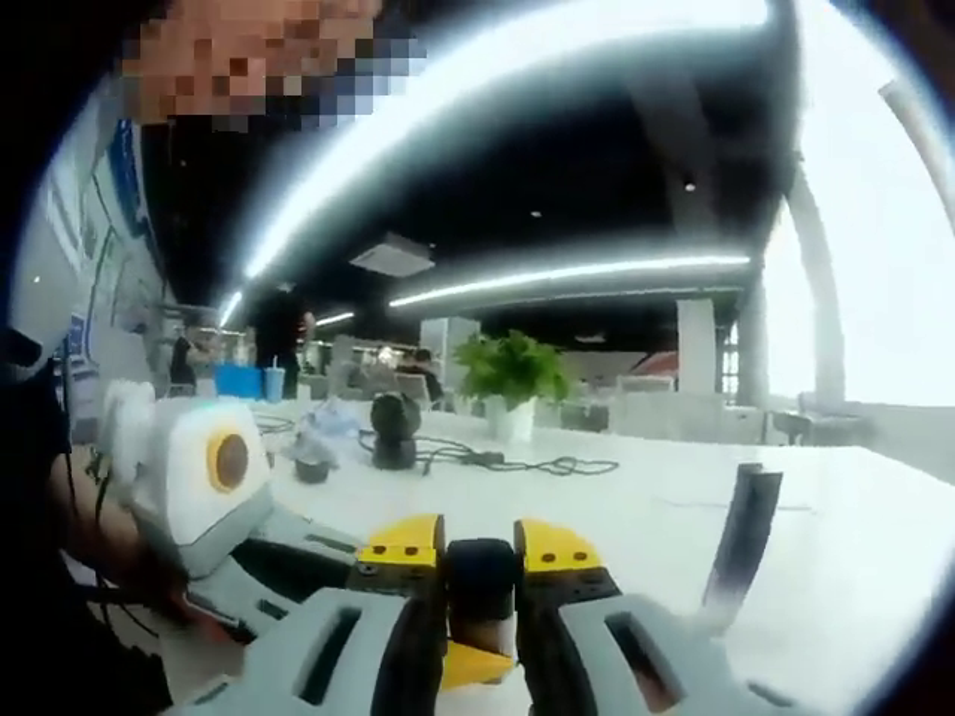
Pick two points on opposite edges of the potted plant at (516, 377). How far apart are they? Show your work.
Physical size ≈ 24.4 cm
Edge pixels: (484, 401), (555, 349)
Size in the image = √((555 - 484)² + (401 - 349)²) = 88 px
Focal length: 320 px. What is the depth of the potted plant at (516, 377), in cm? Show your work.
Depth = focal length · physical size / size in the image = 320 · 24.4 / 88 = 88.7 cm
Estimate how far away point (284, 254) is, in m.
3.476
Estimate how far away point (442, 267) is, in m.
4.097
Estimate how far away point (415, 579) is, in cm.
6.3
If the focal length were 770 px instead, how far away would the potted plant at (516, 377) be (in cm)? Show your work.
Depth = focal length · physical size / size in the image = 770 · 24.4 / 88 = 213.5 cm
